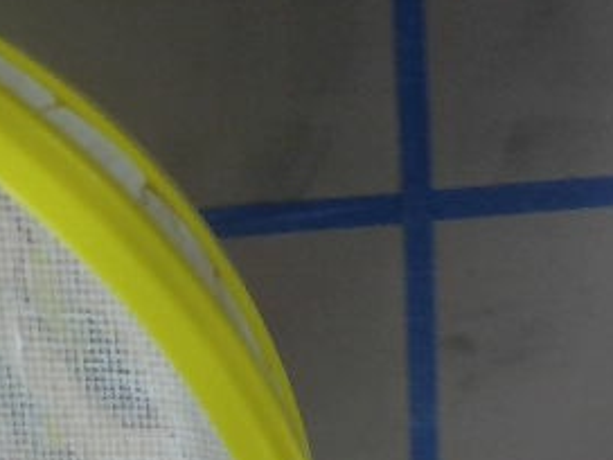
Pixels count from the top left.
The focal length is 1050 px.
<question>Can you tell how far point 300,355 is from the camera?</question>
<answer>0.343 m</answer>
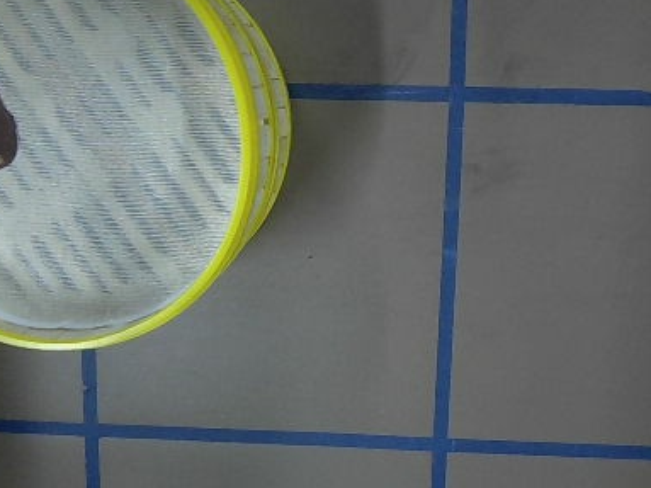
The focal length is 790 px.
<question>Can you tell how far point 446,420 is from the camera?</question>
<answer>0.539 m</answer>
